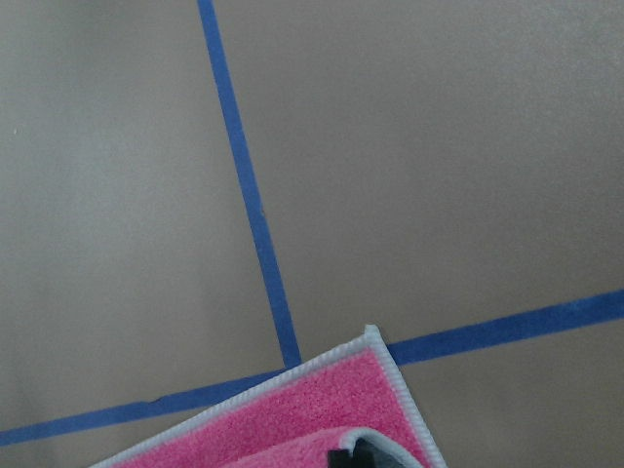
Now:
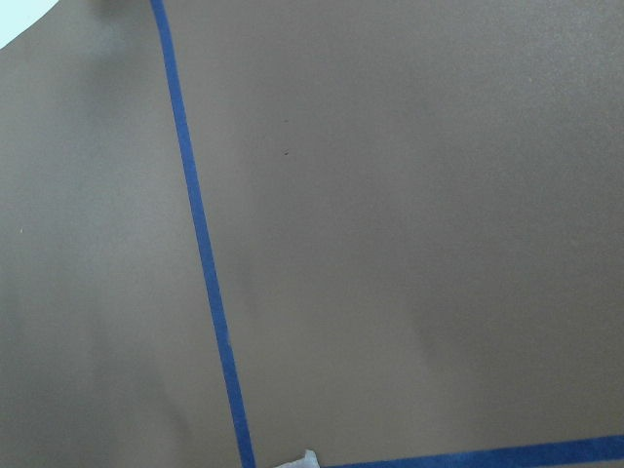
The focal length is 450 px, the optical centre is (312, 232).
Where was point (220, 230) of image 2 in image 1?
[249, 84]
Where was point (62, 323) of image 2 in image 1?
[63, 224]
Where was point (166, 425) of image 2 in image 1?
[187, 322]
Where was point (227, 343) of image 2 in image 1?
[261, 214]
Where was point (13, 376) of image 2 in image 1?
[7, 293]
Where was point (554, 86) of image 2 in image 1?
out of view
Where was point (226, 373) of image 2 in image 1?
[260, 250]
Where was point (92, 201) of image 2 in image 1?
[94, 81]
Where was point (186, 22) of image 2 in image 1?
out of view
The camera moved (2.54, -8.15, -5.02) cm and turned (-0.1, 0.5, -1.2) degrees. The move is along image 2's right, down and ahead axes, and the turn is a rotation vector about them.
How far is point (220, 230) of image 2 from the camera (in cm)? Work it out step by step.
In image 1: (249, 84)
Lens distortion: small
With the camera's turn undone = (249, 84) rotated by (0.1, -0.5, 1.2) degrees = (248, 82)
Disparity in y = 82 - 230 = -148 px
Pixels from centre = 82 - 232 = -150 px
Depth = (focal length * move down - pixels from centre * move ahead) / disparity = (450 * (-8.15) - (-150) * (-5.02)) / (-148) = (-3667.5 - 753) / (-148) = -4420.5 / (-148) = 29.9 cm
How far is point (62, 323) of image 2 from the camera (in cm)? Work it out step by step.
In image 1: (63, 224)
Lens distortion: small
With the camera's turn undone = (63, 224) rotated by (0.1, -0.5, 1.2) degrees = (58, 218)
Disparity in y = 218 - 323 = -105 px
Pixels from centre = 218 - 232 = -14 px
Depth = (focal length * move down - pixels from centre * move ahead) / disparity = (450 * (-8.15) - (-14) * (-5.02)) / (-105) = (-3667.5 - 70.28) / (-105) = -3737.78 / (-105) = 35.6 cm
